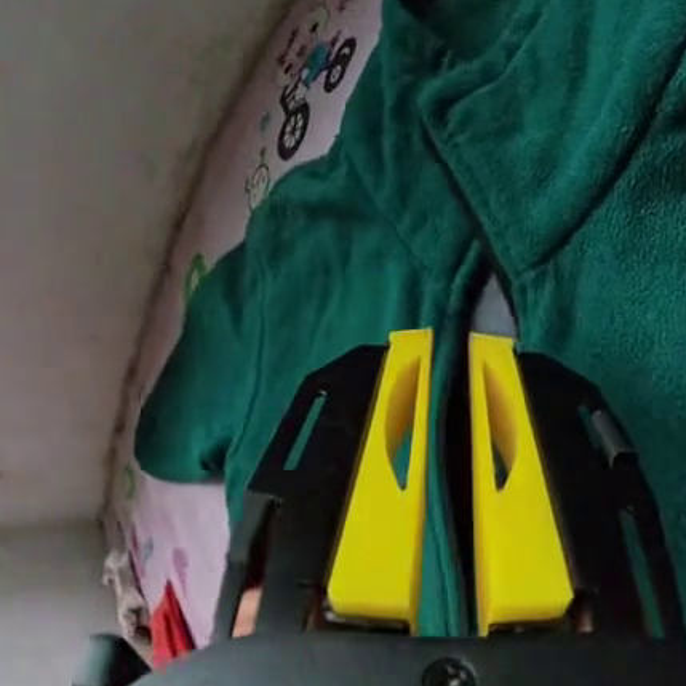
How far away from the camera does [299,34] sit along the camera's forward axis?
419 millimetres

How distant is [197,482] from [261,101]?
46.2cm

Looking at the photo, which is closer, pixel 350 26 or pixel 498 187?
pixel 498 187

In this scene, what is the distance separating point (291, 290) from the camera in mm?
324

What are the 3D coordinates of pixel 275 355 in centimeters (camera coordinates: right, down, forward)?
(-5.0, 0.9, 33.9)

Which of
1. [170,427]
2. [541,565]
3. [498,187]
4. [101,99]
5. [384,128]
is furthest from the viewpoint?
[170,427]

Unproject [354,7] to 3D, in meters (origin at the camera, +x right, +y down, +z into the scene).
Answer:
(-0.004, -0.295, 0.337)

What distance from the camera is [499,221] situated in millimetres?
178

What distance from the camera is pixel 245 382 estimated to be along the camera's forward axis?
1.235 ft

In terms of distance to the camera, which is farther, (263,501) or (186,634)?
(186,634)

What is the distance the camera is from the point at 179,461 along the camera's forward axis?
0.58 metres

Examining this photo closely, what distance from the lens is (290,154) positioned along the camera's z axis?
15.54 inches

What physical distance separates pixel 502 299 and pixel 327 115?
0.803 ft

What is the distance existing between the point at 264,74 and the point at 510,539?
55.0cm

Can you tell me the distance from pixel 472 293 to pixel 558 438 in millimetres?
133

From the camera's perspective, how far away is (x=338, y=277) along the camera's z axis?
28.1 cm

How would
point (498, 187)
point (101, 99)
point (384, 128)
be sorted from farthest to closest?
1. point (101, 99)
2. point (384, 128)
3. point (498, 187)

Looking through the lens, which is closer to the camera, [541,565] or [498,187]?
[541,565]

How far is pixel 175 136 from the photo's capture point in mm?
563

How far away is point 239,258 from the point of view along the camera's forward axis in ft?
1.34

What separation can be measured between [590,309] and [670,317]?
0.03 m

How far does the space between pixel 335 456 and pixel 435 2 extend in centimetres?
26.0

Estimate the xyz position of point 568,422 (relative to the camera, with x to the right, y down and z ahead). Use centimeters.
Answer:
(4.5, 1.7, 8.2)
